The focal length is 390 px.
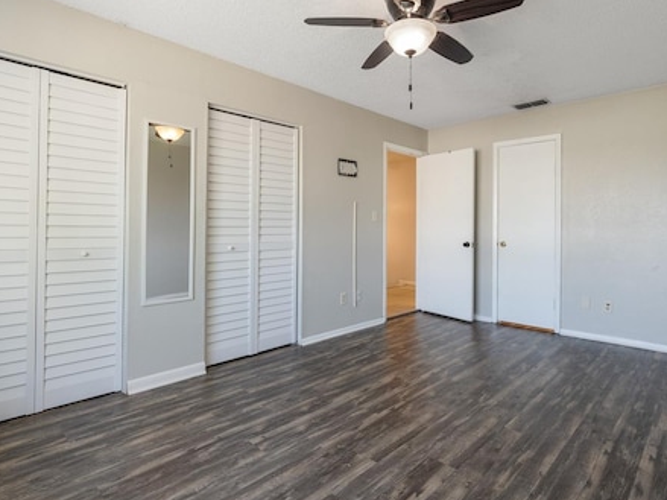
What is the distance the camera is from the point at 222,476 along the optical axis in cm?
195

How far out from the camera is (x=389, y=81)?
346cm

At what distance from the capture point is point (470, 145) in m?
4.81

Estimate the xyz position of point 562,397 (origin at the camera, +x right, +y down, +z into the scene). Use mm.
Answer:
(1592, 1008, 2683)

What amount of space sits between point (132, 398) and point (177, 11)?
8.36 feet

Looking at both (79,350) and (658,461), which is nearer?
(658,461)

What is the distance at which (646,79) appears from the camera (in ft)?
10.7

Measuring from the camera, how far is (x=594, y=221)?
3.88 meters

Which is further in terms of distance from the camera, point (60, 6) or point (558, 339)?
point (558, 339)

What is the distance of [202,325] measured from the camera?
10.5 feet

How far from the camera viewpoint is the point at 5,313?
2451 millimetres

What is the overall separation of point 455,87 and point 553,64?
0.86m

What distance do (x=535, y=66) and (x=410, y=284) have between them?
16.3 ft

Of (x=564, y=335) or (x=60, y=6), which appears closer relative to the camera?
(x=60, y=6)

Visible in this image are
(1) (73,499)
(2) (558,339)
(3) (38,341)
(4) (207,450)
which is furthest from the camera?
(2) (558,339)

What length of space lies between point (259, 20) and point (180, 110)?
3.03ft

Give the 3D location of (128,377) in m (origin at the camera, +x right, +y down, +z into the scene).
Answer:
(-1.40, 0.87, 2.87)

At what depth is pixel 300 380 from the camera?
307cm

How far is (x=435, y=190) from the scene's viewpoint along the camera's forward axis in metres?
5.04

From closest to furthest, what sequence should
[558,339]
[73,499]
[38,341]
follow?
1. [73,499]
2. [38,341]
3. [558,339]

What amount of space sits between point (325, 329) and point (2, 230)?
8.82 ft

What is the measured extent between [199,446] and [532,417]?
1.95 m

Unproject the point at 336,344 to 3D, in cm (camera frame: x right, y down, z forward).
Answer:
(5, 92, 396)
